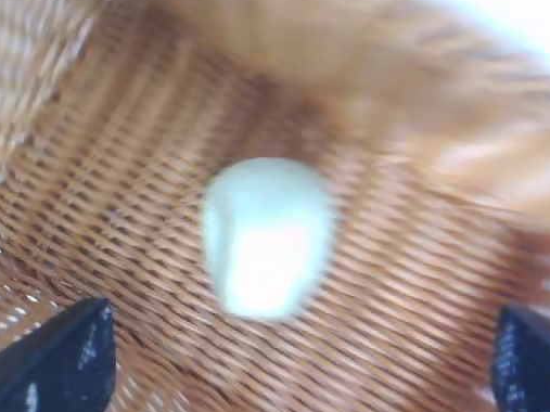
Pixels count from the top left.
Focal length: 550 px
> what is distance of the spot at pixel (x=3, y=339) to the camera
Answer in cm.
20.4 centimetres
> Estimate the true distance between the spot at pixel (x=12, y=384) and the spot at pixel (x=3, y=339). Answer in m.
0.132 metres
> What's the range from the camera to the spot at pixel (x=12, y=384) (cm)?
8.6 centimetres
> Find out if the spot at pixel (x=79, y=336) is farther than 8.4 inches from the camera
no
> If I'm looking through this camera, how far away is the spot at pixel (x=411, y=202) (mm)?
217 millimetres
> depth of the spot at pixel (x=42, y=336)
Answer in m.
0.101 metres
